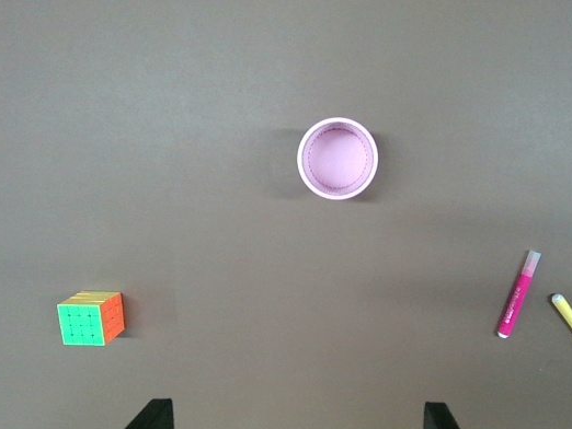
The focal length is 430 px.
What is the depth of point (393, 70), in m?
0.54
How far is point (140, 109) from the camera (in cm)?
56.2
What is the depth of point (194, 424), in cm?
68.0
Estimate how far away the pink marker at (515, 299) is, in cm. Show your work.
True size ≈ 13.2 cm
Endpoints: (502, 338), (534, 251)
Apparent size = sqrt((534 - 502)^2 + (338 - 251)^2) = 93 px
Distance = focal length * true size / apparent size = 430 * 13.2 / 93 = 61.0 cm
